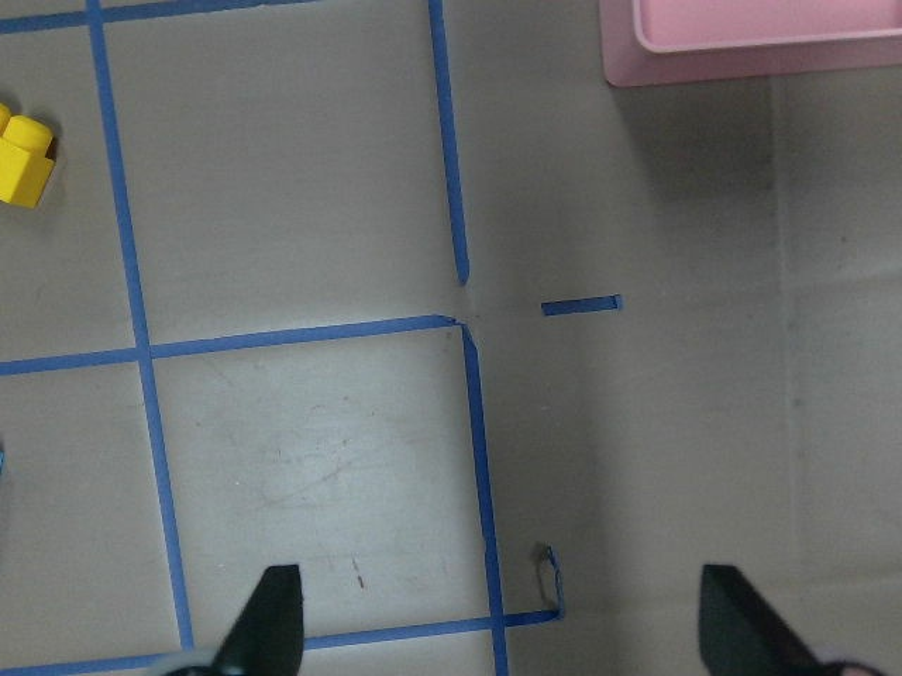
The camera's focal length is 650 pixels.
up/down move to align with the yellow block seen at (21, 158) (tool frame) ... Up: 14.8 cm.
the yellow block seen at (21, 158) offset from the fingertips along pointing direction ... 29.4 cm.
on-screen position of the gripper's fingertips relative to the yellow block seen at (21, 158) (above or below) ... Below.
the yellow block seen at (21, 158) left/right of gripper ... Left.
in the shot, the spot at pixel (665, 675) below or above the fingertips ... Below.
